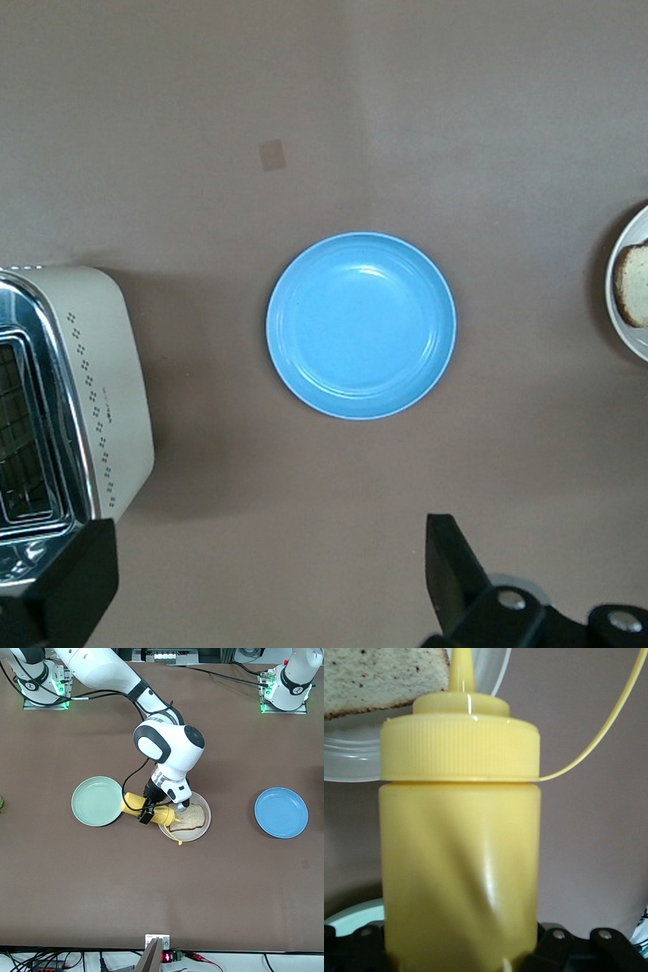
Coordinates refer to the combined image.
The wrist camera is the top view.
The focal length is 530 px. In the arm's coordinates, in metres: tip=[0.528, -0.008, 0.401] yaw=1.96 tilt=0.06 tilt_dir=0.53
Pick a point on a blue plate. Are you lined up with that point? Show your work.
Blue plate: pixel (361, 324)
Where the gripper would land: (294, 331)
Gap right in the image ≈ 0.070 m
Gap up in the image ≈ 0.006 m
Image right, in the arm's axes = (cos(yaw), sin(yaw)) = (cos(1.96), sin(1.96)) = (-0.379, 0.925)
Image up, in the arm's axes = (-sin(yaw), cos(yaw)) = (-0.925, -0.379)
Move = gap right × image right + gap up × image up = 0.070 × (-0.379, 0.925) + 0.006 × (-0.925, -0.379) = (-0.032, 0.062) m
Target = tip + move = (0.528, -0.008) + (-0.032, 0.062) = (0.496, 0.054) m
Distance to move = √((-0.032)² + 0.062²) = 0.070 m
Lined up (within 0.02 m)? 0.070 ≥ 0.02, so no
